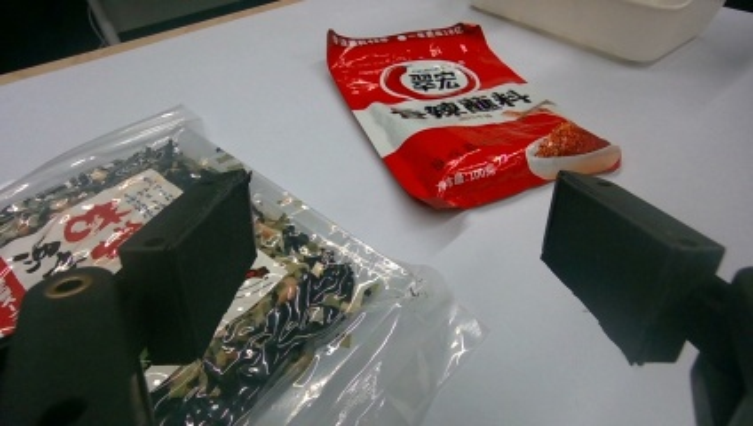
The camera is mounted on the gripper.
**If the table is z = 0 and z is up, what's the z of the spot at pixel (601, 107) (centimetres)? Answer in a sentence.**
It's 0.0 cm up.

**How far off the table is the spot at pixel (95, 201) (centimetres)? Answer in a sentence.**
It's 1.6 cm up.

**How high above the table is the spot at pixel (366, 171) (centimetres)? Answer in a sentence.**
It's 0.0 cm up.

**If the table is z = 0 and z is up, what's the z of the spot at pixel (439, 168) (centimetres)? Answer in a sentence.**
It's 2.0 cm up.

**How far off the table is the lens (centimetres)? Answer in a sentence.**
The camera is at 16.4 cm.

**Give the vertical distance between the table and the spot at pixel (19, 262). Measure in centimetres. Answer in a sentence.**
Its height is 1.7 cm.

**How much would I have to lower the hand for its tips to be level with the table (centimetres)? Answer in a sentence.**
The drop is 8.8 cm.

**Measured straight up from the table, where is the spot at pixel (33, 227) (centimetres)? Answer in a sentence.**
It's 1.6 cm up.

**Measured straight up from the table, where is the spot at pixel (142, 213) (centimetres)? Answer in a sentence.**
It's 1.6 cm up.

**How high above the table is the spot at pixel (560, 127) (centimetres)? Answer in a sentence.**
Its height is 2.4 cm.

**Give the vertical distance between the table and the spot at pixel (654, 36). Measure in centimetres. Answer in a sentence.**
Its height is 3.0 cm.

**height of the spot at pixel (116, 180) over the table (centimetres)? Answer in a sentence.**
Its height is 1.5 cm.

